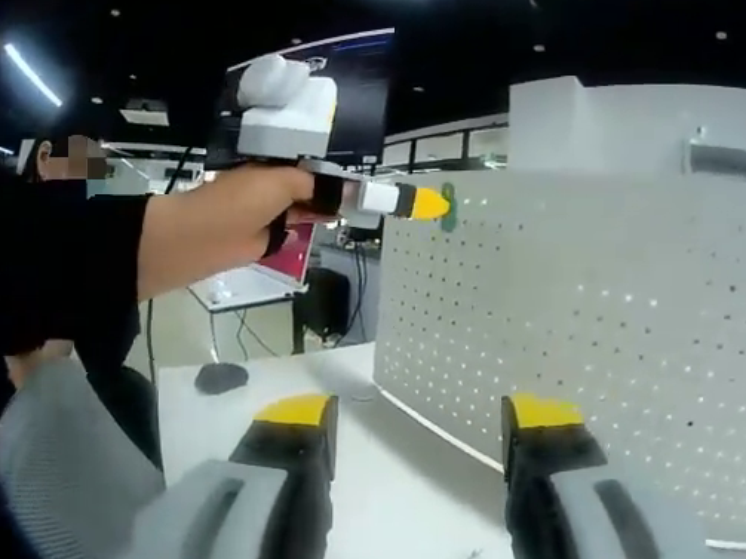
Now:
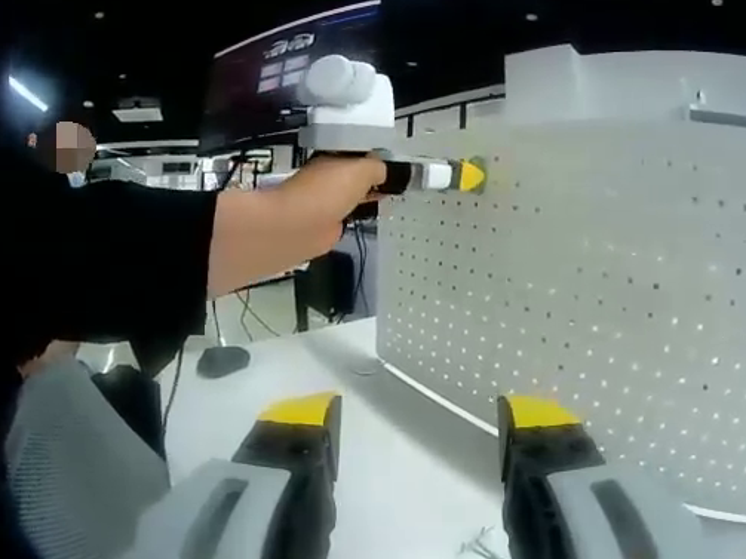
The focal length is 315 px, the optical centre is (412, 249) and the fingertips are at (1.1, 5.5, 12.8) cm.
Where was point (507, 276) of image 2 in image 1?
[506, 315]
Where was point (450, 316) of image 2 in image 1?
[448, 350]
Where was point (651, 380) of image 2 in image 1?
[640, 416]
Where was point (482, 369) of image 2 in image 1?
[478, 402]
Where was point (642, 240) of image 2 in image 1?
[634, 286]
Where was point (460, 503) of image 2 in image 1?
[452, 528]
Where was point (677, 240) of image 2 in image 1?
[667, 287]
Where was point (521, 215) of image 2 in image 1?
[514, 250]
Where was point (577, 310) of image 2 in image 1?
[570, 350]
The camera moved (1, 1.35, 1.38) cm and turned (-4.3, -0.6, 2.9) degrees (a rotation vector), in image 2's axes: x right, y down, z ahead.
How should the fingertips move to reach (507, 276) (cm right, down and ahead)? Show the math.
Match in image 1: (506, 315)
Lens distortion: too large to triangulate
Estimated depth: about 32.3 cm
Right of the camera: about 10.2 cm
Down from the camera: about 2.9 cm
Offset = (right, down, depth) - fingertips = (10.2, 2.9, 32.3) - (1.1, 5.5, 12.8) = (9.1, -2.6, 19.5) cm
Would the fingertips close on that exact spot? no
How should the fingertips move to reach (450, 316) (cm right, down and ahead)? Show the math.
Match in image 1: (448, 350)
Lens distortion: small
Without the rotation = (448, 350) rotated by (4.3, 0.6, -2.9) degrees = (455, 323)
Disparity in y = 323 - 316 = 7 px, too small to triangulate
Estimated depth: about 39.2 cm
Right of the camera: about 4.8 cm
Down from the camera: about 8.6 cm
Offset = (right, down, depth) - fingertips = (4.8, 8.6, 39.2) - (1.1, 5.5, 12.8) = (3.7, 3.1, 26.4) cm
Would the fingertips close on that exact spot? no
